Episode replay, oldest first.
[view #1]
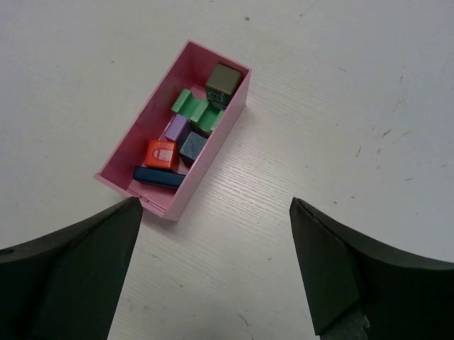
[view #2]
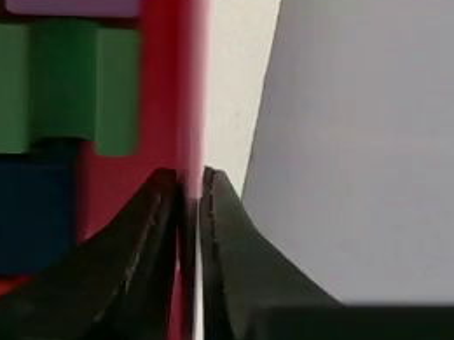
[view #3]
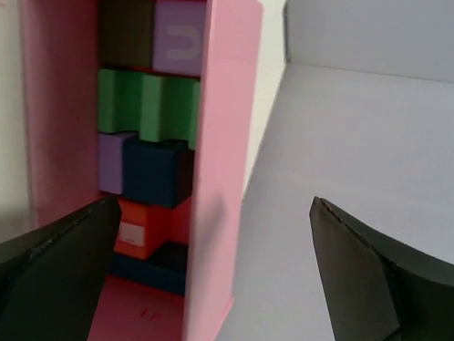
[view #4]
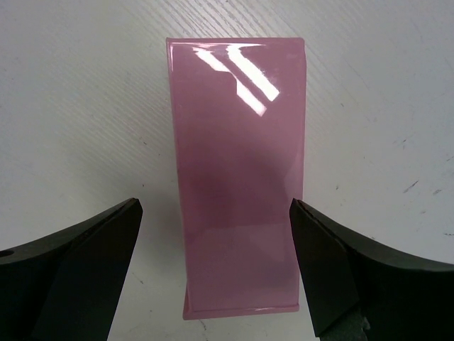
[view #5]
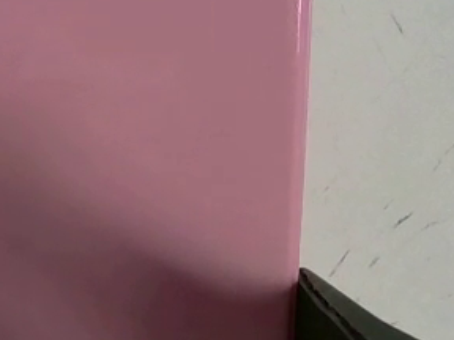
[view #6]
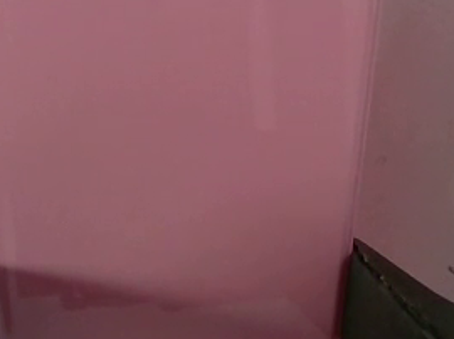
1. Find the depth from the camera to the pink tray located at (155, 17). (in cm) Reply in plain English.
10.9 cm, roughly.
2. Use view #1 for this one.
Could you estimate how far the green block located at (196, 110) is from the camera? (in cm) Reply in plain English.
Close to 30.7 cm.
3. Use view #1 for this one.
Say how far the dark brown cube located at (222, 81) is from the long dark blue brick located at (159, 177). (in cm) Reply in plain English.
Roughly 11.7 cm in a straight line.
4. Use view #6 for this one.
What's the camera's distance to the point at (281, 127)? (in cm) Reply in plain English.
Its depth is about 11.9 cm.
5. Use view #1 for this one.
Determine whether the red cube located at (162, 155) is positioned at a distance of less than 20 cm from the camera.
no
